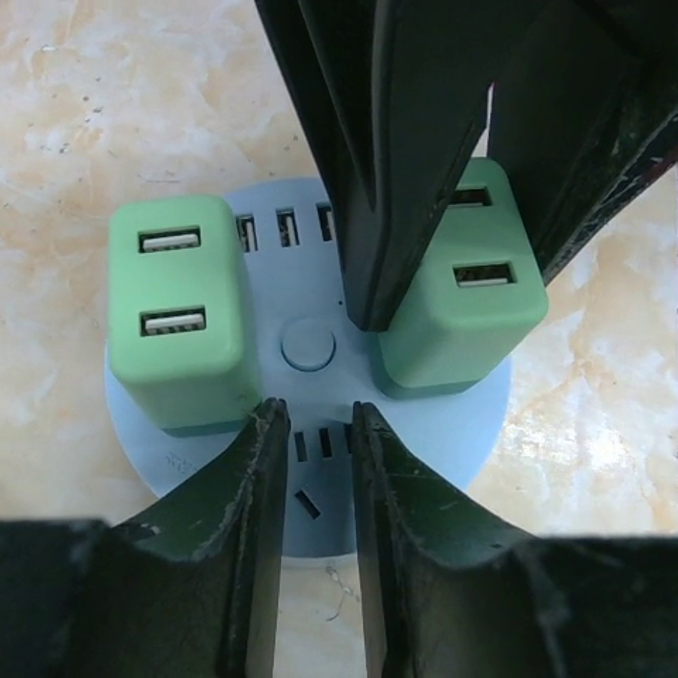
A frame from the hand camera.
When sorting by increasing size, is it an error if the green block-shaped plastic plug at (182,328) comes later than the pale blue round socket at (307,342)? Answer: No
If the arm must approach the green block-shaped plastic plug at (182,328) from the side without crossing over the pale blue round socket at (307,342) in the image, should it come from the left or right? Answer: Left
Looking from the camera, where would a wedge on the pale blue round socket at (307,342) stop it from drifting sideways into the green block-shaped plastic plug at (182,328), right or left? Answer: Left
